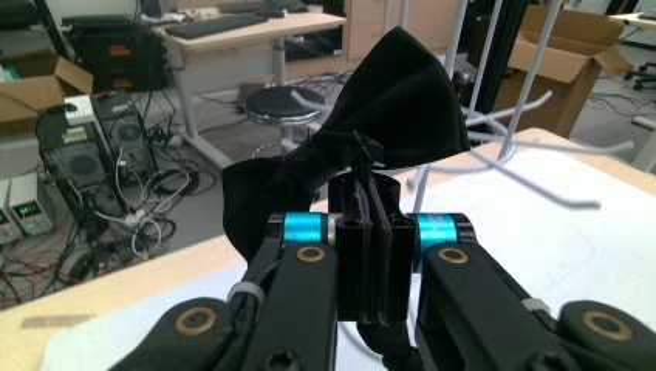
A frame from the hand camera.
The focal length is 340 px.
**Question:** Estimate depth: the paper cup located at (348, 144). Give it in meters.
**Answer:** There isn't a paper cup in this view.

